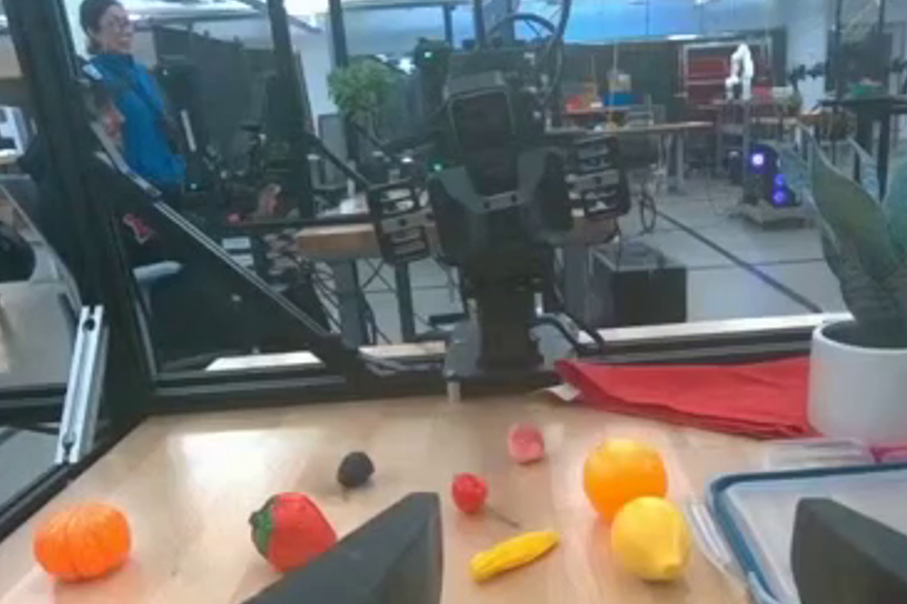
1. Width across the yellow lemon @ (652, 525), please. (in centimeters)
4.1
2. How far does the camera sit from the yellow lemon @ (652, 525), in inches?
17.1
